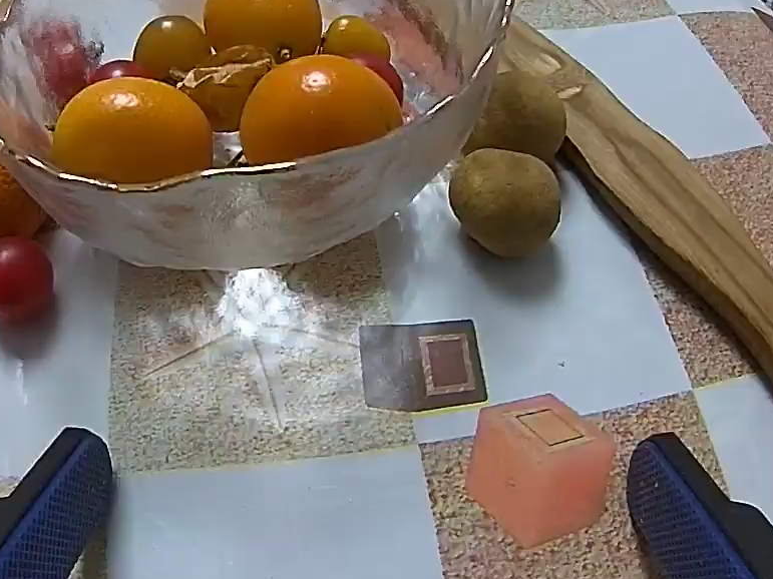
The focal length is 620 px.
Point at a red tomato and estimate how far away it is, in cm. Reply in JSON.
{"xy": [12, 275], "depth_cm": 12.0}
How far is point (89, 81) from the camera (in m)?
0.151
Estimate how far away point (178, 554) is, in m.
0.102
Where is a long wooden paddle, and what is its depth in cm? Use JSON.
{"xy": [625, 167], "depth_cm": 14.4}
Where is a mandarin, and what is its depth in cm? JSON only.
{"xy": [313, 104], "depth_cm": 12.4}
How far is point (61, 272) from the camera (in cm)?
13.9
